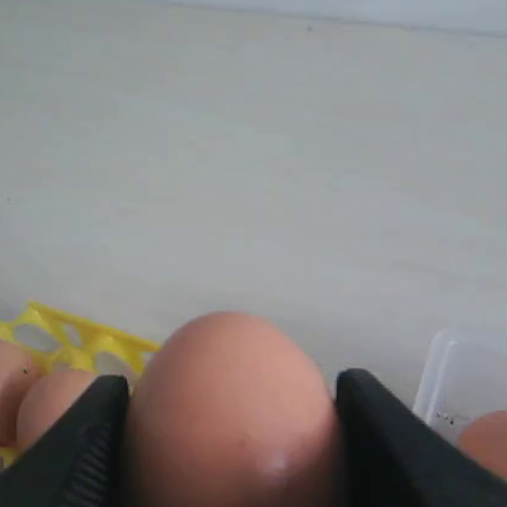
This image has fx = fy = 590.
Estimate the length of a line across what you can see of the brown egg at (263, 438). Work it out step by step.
Physical span ≈ 3.7 cm
Edges: (124, 438), (341, 438)
Apparent span = 341 - 124 = 217 px
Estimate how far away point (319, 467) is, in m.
0.094
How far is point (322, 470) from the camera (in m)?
0.094
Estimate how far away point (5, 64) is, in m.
0.481
